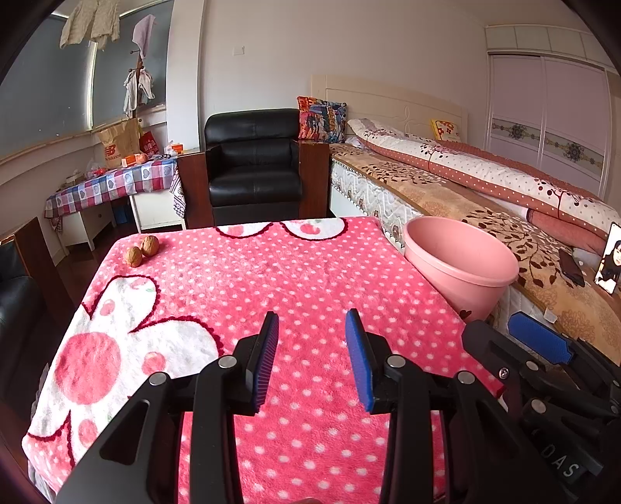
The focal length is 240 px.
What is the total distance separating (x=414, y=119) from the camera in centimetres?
183.6

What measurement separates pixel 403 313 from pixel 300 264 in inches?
6.21

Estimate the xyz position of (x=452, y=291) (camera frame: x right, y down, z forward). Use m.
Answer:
(0.198, 0.051, 0.292)

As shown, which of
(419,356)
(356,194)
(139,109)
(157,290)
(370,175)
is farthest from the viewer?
(139,109)

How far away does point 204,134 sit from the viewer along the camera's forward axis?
155.7 centimetres

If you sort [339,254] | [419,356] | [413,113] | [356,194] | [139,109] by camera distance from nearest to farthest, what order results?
[419,356] → [339,254] → [356,194] → [139,109] → [413,113]

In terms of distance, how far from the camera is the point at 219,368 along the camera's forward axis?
0.072 meters

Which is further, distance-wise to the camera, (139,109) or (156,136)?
(156,136)

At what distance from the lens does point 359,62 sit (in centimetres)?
156.3

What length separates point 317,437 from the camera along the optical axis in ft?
0.464

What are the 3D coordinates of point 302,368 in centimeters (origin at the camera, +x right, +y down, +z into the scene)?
(-0.8, 10.3, 20.0)

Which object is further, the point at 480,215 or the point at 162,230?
the point at 162,230

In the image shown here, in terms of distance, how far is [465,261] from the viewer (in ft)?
1.441

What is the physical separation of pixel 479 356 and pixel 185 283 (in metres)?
0.328

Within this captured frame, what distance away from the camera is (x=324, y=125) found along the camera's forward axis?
5.282 ft

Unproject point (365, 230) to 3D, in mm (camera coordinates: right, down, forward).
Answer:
(99, -47, 428)

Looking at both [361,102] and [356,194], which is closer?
[356,194]

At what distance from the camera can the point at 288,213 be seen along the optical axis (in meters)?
1.461

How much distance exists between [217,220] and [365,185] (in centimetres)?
88.9

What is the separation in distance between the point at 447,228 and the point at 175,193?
4.458 ft

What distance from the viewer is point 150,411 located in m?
0.047

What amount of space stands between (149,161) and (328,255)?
1532 mm

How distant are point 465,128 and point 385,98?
108.0 centimetres
